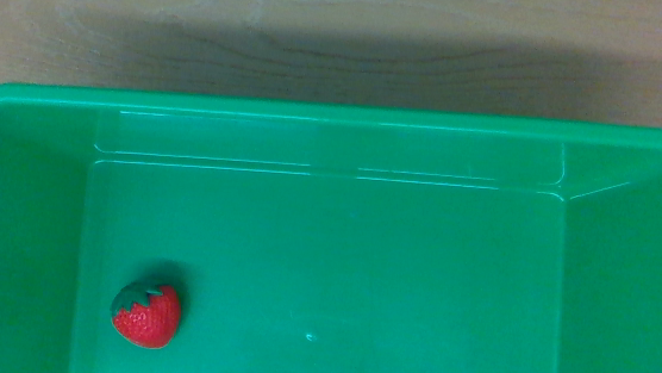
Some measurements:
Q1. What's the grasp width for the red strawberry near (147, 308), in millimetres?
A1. 46 mm

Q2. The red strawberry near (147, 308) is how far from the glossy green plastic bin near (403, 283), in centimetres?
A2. 18.0 cm

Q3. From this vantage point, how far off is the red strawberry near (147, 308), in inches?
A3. 19.1 in

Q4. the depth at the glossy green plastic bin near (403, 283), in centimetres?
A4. 52.0 cm

